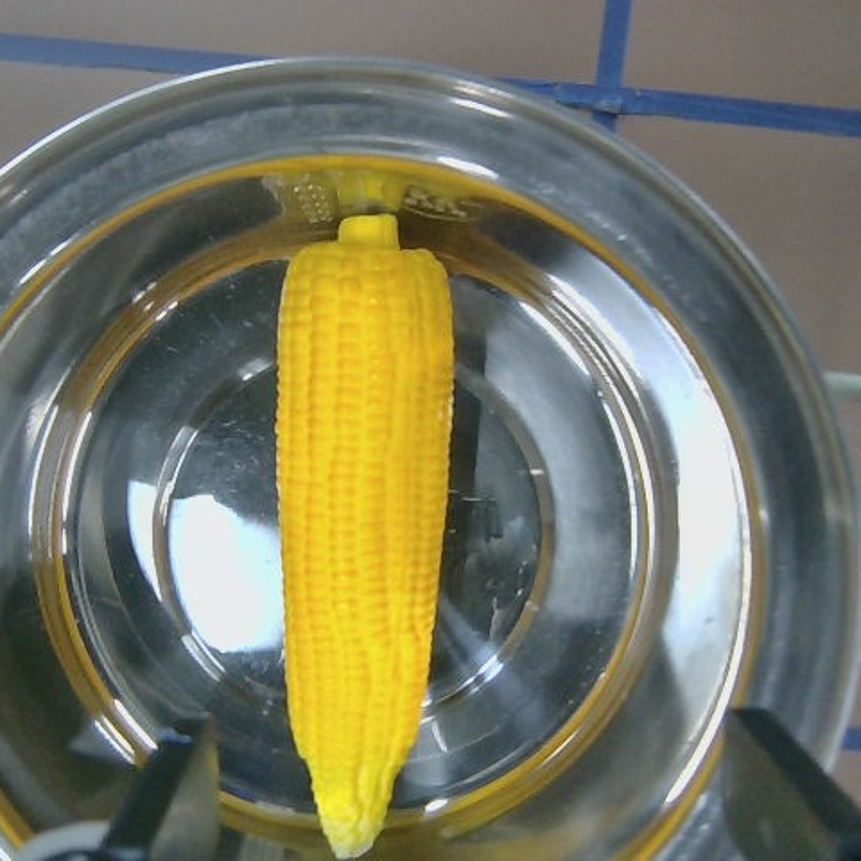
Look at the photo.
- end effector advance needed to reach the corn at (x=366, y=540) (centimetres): 6.4
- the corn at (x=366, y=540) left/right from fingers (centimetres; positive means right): -2.1
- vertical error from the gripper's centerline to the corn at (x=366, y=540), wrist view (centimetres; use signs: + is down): -2.1
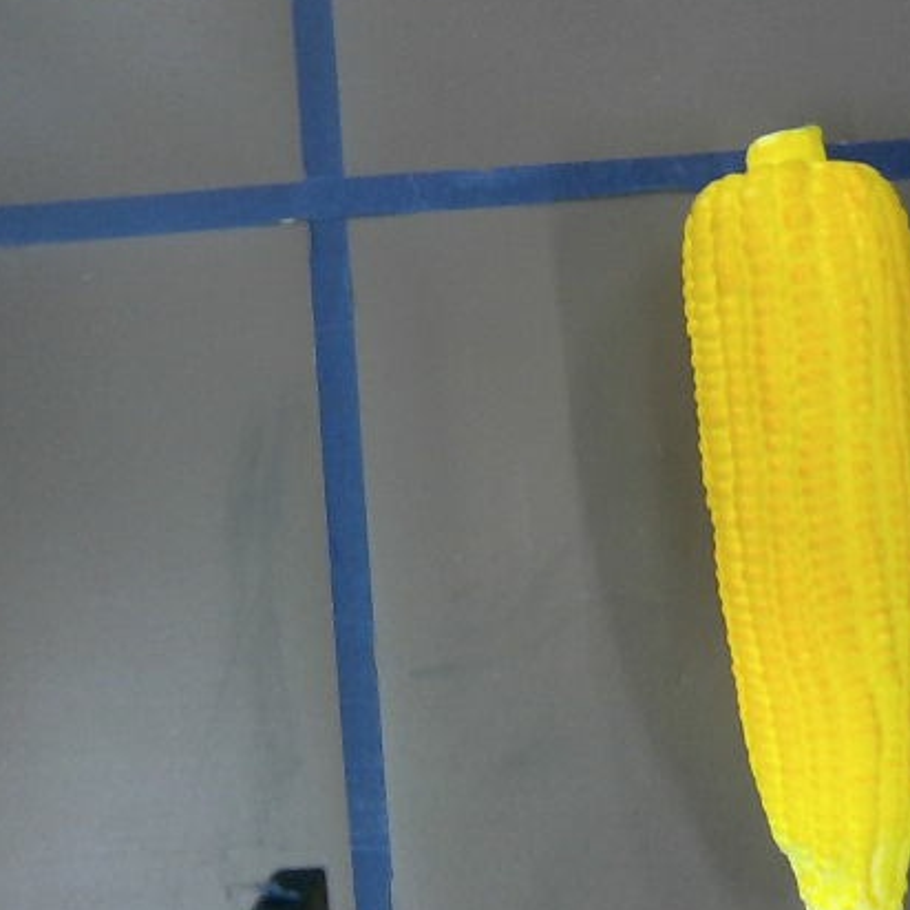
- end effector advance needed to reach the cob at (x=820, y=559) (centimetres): 6.2
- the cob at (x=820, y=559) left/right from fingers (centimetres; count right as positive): +4.3
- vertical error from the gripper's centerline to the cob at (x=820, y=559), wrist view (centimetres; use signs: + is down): -4.2
